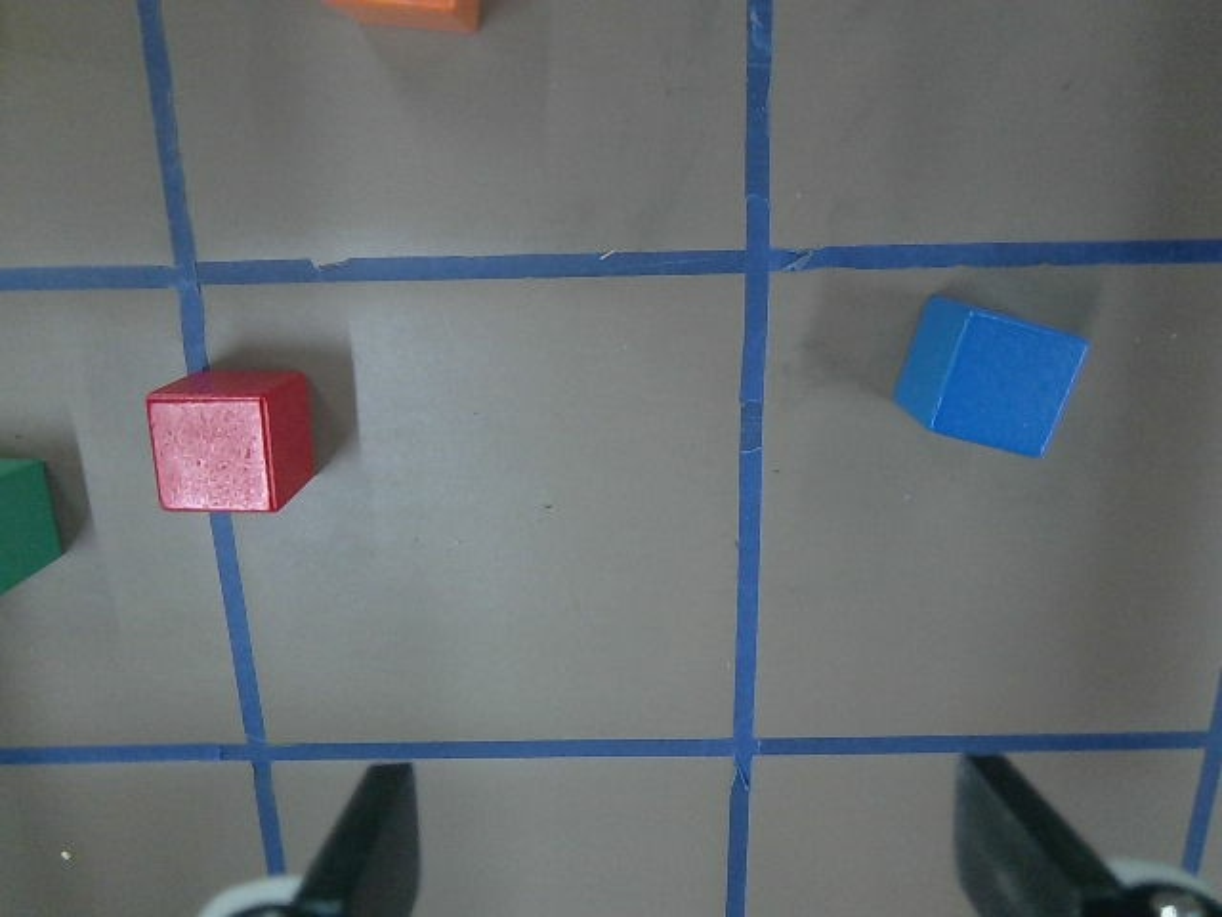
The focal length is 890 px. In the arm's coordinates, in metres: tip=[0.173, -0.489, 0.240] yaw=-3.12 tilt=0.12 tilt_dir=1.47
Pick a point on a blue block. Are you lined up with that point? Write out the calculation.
Blue block: at (990, 377)
Where the gripper would land: (649, 462)
Gap right in the image ≈ 0.129 m
Gap up in the image ≈ 0.044 m
Image right, in the arm's axes = (cos(yaw), sin(yaw)) = (cos(-3.12), sin(-3.12)) = (-1.000, -0.022)
Image up, in the arm's axes = (-sin(yaw), cos(yaw)) = (0.022, -1.000)
Move = gap right · image right + gap up · image up = 0.129 · (-1.000, -0.022) + 0.044 · (0.022, -1.000) = (-0.128, -0.047) m
New position = tip + move = (0.173, -0.489) + (-0.128, -0.047) = (0.045, -0.536) m
Distance to move = √((-0.128)² + (-0.047)²) = 0.136 m
Lined up (within 0.02 m)? 0.136 ≥ 0.02, so no
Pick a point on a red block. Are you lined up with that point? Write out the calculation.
Red block: at (231, 430)
Where the gripper would land: (649, 462)
Gap right in the image ≈ -0.165 m
Gap up in the image ≈ 0.029 m
Image right, in the arm's axes = (cos(yaw), sin(yaw)) = (cos(-3.12), sin(-3.12)) = (-1.000, -0.022)
Image up, in the arm's axes = (-sin(yaw), cos(yaw)) = (0.022, -1.000)
Move = gap right · image right + gap up · image up = -0.165 · (-1.000, -0.022) + 0.029 · (0.022, -1.000) = (0.166, -0.025) m
New position = tip + move = (0.173, -0.489) + (0.166, -0.025) = (0.339, -0.514) m
Distance to move = √(0.166² + (-0.025)²) = 0.168 m
Lined up (within 0.02 m)? 0.168 ≥ 0.02, so no
